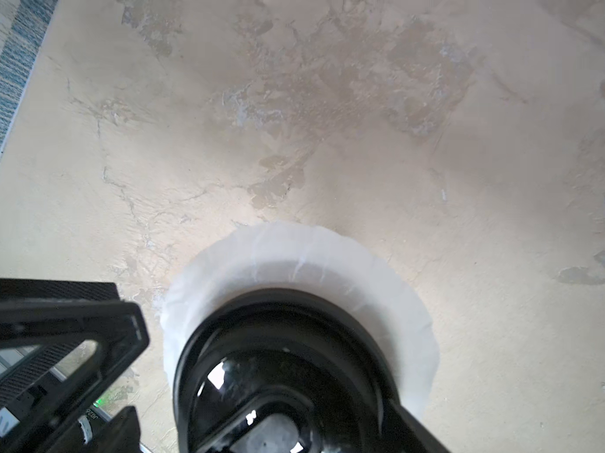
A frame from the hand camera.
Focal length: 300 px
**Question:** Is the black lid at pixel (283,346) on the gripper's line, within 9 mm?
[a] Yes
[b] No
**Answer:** [b]

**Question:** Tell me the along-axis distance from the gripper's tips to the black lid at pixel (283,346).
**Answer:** 14 mm

